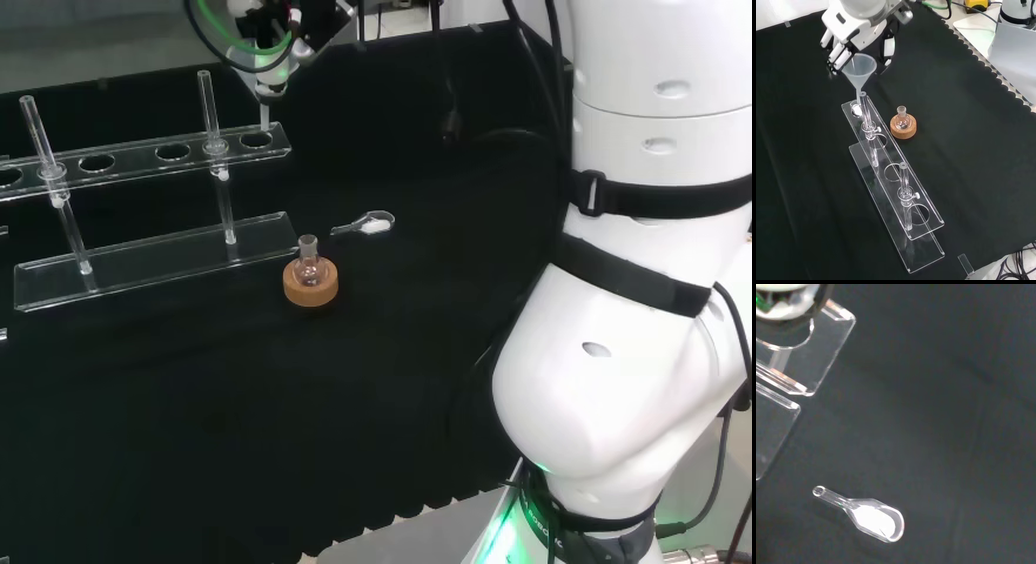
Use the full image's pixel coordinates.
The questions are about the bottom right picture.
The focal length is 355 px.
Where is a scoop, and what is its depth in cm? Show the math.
Position in the image: (864, 515)
Opposite edges: (813, 488), (903, 532)
Span in pixels = sqrt((903 - 813)^2 + (532 - 488)^2) = 100 px
Physical span ≈ 10.9 cm
Distance = focal length * physical span / span in pixels = 355 * 10.9 / 100 = 38.7 cm
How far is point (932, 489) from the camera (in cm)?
44.2
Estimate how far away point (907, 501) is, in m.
0.420
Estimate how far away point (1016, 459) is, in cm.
52.9
